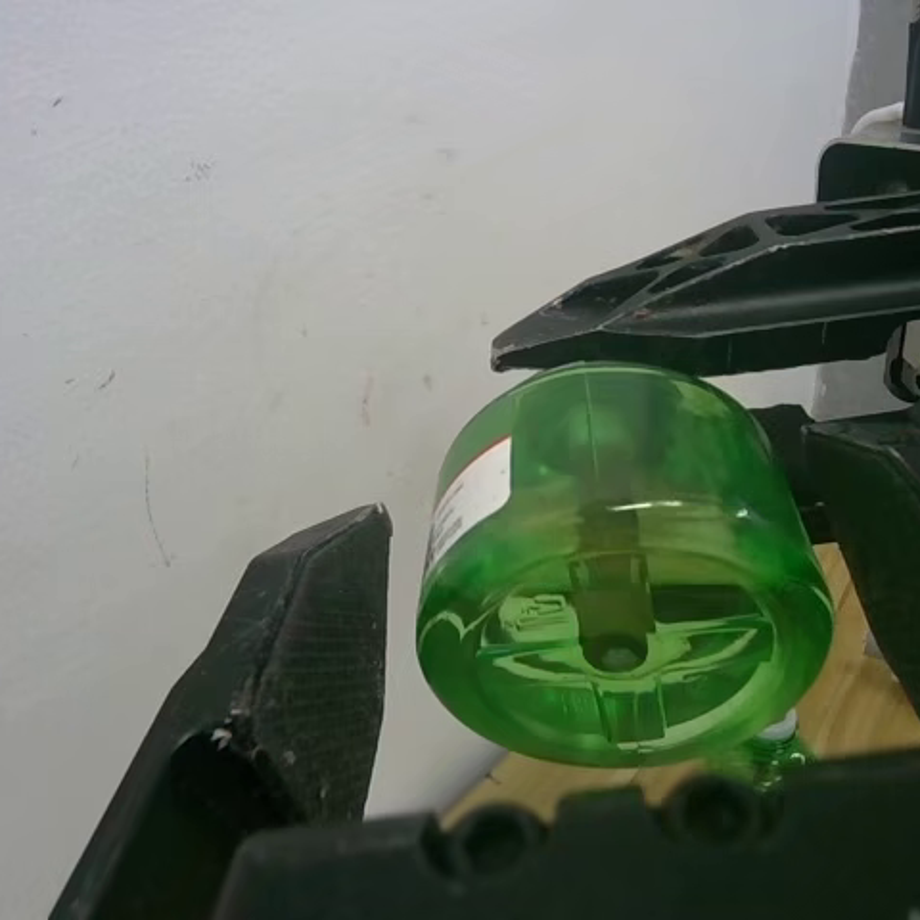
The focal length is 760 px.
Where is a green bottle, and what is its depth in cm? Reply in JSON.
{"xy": [625, 612], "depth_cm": 9.0}
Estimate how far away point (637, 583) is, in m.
0.087
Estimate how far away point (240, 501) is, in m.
0.212
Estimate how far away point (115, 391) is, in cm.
17.6
